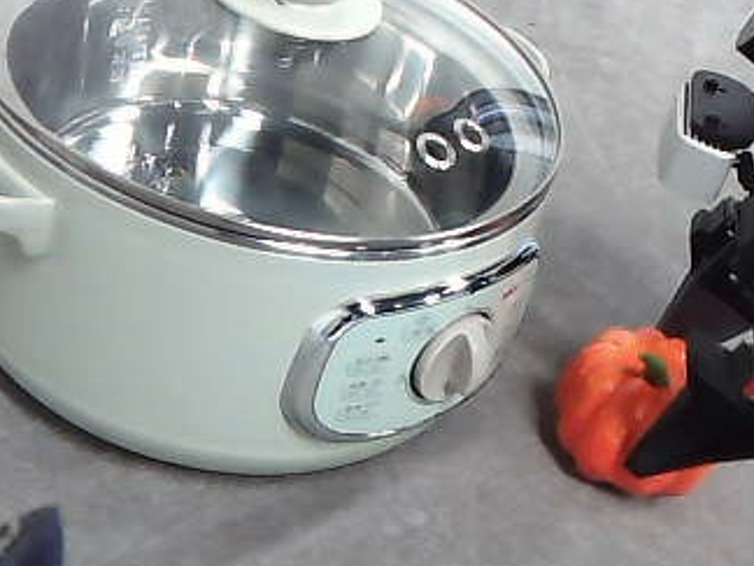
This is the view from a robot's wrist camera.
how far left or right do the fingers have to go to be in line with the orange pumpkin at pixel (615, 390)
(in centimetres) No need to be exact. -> It comes to 9 centimetres to the right.
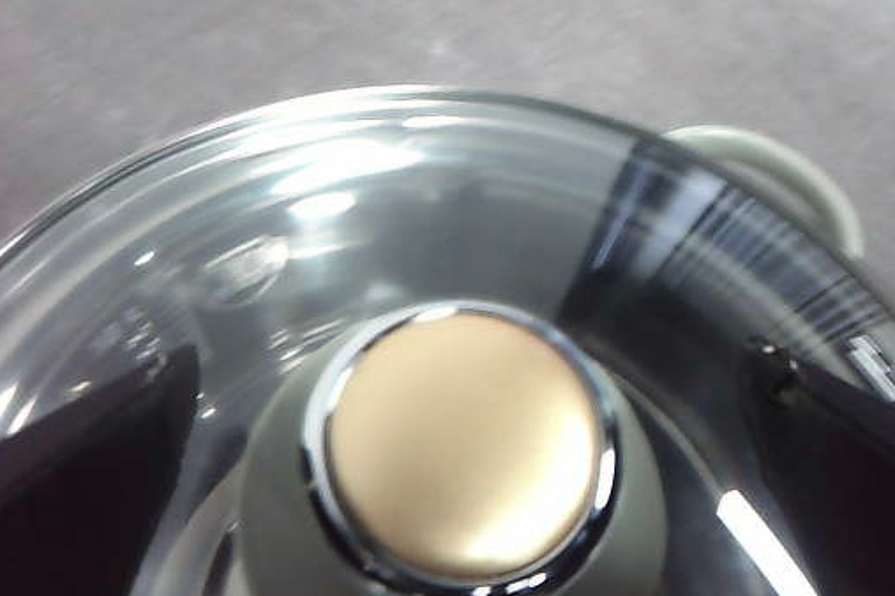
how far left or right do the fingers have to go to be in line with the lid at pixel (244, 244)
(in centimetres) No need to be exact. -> It comes to 6 centimetres to the left.
